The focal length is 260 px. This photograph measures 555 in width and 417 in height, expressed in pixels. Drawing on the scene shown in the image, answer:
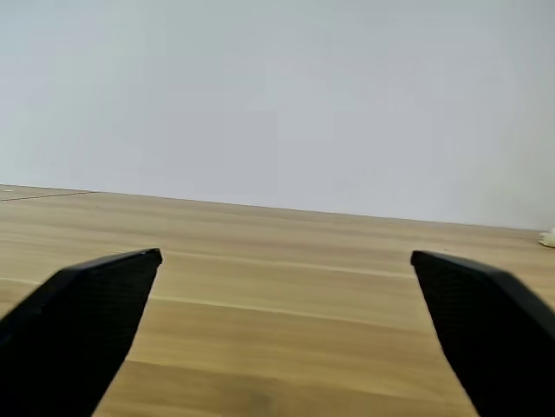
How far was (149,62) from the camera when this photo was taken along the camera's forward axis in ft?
1.772

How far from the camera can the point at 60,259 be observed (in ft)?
0.984

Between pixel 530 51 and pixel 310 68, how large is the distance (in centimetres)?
40.2

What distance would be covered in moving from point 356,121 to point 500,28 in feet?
0.963

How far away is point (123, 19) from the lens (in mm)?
524

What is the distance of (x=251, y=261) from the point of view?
0.324 meters

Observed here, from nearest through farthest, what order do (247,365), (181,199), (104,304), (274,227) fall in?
(104,304) → (247,365) → (274,227) → (181,199)

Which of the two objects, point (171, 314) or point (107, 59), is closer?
point (171, 314)

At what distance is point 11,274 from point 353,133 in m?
0.555

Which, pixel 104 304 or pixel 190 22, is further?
pixel 190 22

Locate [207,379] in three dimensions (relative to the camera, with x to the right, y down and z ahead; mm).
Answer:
(-44, 92, 156)

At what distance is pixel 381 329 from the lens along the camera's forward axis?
21.2cm

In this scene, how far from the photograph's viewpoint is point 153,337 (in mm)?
187

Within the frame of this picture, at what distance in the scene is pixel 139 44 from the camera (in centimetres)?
53.3

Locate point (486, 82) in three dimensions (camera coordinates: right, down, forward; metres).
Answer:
(0.387, -0.264, 0.491)

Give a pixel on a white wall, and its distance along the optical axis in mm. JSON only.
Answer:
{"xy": [277, 86], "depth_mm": 528}

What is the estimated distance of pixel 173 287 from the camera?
0.254 metres

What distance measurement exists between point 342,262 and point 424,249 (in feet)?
0.518
